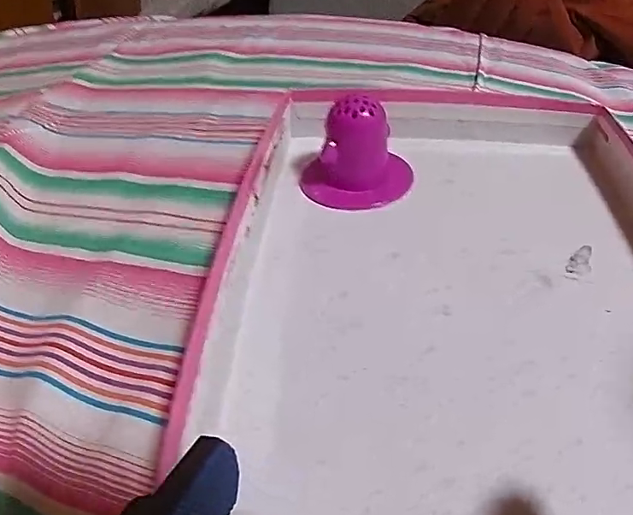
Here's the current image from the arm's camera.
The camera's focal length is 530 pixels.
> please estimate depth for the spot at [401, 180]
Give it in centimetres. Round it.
26
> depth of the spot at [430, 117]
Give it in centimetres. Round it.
29
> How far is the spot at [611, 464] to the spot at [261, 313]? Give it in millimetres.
137
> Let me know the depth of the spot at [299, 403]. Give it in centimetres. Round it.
17
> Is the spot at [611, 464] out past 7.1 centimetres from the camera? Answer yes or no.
Yes
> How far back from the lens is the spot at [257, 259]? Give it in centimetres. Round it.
22
